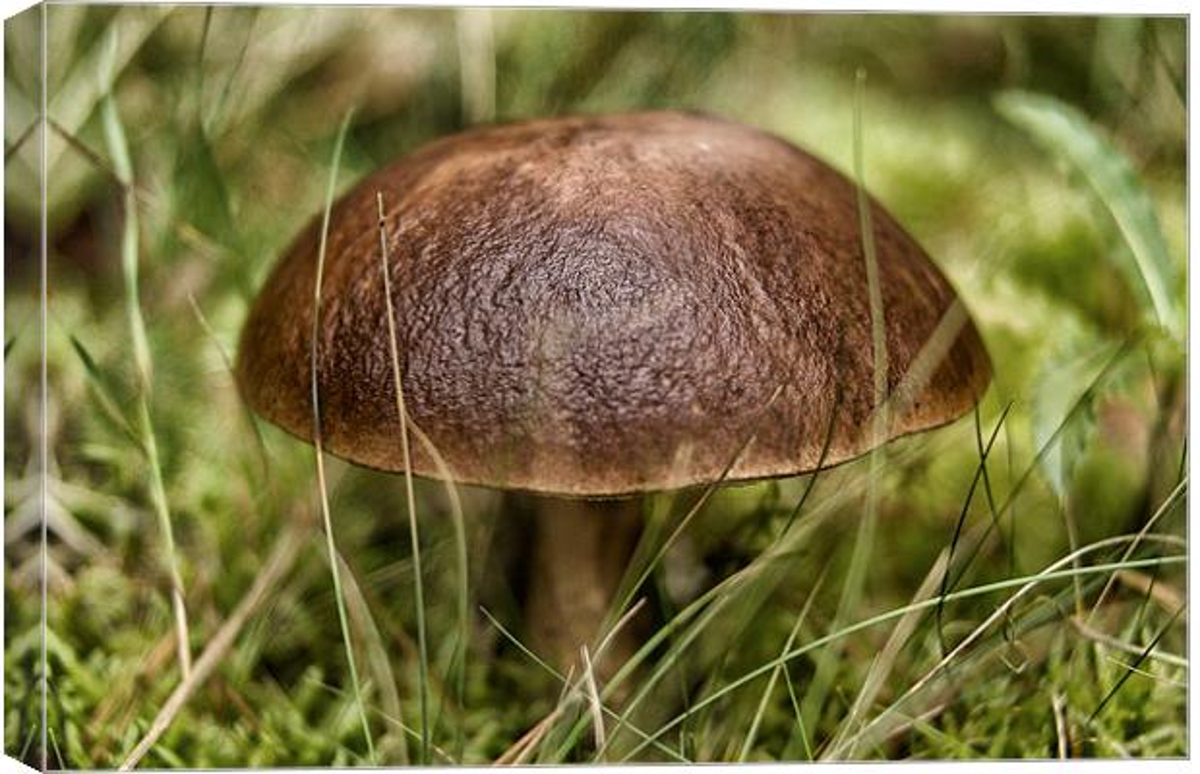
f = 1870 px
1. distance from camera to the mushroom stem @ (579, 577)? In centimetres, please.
27.1 cm
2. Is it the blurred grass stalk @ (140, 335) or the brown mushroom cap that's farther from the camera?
The blurred grass stalk
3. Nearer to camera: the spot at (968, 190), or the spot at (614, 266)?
The spot at (614, 266)
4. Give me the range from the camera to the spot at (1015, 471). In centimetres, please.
30.3 cm
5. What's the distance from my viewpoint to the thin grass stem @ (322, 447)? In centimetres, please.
22.6 cm
